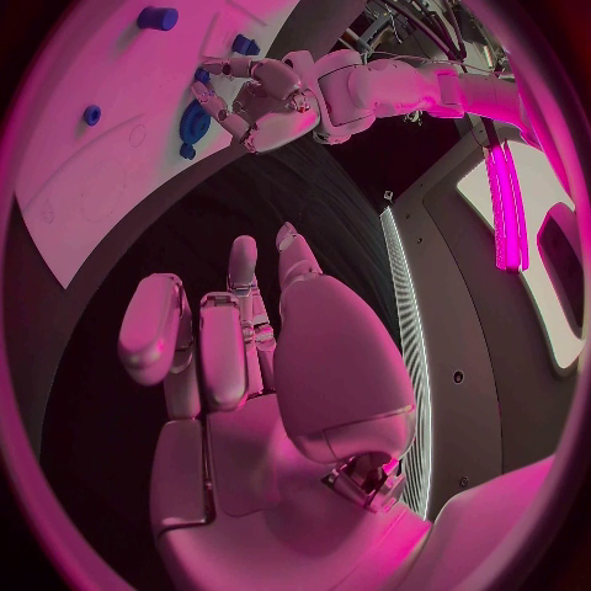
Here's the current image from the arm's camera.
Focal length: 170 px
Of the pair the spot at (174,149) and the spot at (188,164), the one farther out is the spot at (188,164).
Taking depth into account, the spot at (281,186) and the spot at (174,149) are 1.09 m apart.
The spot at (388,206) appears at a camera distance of 2.45 m.
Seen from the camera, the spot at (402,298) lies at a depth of 1.65 m.
